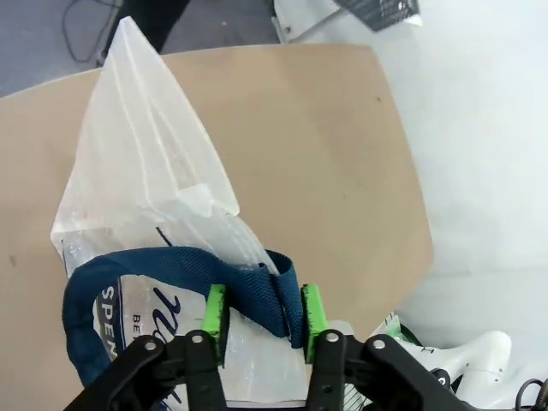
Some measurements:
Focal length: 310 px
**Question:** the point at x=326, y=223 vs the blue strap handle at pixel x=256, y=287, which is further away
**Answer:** the point at x=326, y=223

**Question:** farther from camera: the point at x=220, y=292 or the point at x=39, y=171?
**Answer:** the point at x=39, y=171

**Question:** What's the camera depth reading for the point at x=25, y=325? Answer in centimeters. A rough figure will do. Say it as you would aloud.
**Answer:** twenty-six centimetres

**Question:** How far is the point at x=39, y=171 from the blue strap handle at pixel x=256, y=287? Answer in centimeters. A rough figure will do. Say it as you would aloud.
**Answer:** thirty-two centimetres

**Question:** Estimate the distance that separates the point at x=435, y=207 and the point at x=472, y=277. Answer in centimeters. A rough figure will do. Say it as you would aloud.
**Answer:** thirty-eight centimetres

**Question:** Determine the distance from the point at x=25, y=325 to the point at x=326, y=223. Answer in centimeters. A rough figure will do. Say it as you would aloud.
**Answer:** forty-nine centimetres

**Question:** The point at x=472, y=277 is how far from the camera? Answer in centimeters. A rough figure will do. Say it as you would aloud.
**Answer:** one hundred twenty centimetres

